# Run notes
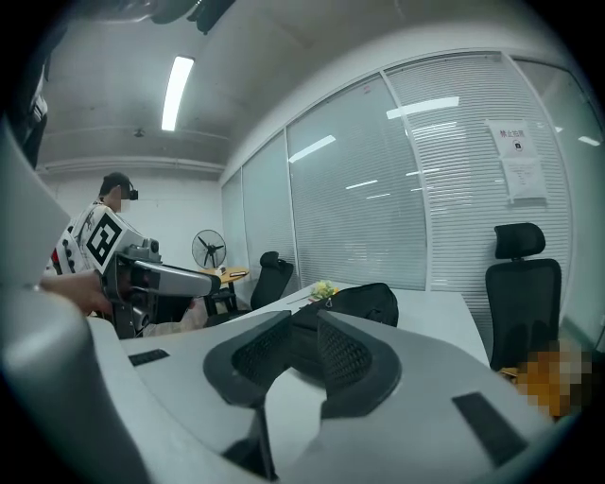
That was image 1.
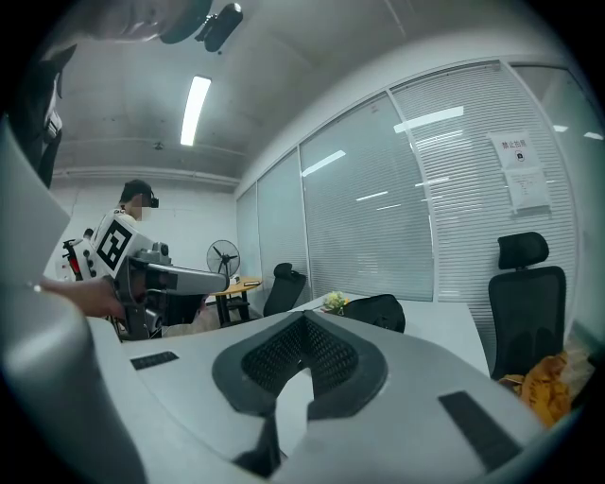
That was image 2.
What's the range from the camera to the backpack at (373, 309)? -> 0.50 meters
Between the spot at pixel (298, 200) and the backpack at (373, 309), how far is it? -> 1.31 meters
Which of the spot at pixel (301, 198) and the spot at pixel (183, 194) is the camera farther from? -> the spot at pixel (183, 194)
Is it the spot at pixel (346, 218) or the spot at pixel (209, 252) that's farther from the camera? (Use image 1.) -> the spot at pixel (209, 252)
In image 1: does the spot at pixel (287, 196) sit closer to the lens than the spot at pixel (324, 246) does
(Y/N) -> N
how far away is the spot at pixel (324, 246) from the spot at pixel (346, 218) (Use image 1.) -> 0.29 meters
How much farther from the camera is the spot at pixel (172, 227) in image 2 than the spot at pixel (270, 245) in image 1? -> 0.57 meters
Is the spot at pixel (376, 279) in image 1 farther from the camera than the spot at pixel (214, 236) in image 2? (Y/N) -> N
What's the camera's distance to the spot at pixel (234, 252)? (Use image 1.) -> 2.47 meters
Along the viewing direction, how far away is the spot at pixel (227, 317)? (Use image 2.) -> 1.50 meters
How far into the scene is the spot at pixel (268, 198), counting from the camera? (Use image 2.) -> 2.01 meters
